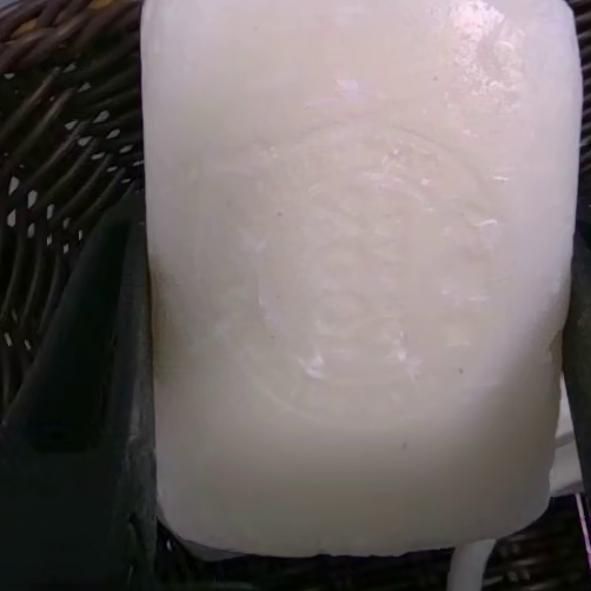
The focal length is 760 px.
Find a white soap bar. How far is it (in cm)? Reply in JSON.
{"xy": [365, 79], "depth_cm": 9.7}
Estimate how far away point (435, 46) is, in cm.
9.7
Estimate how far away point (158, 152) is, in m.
0.104
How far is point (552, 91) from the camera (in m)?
0.100
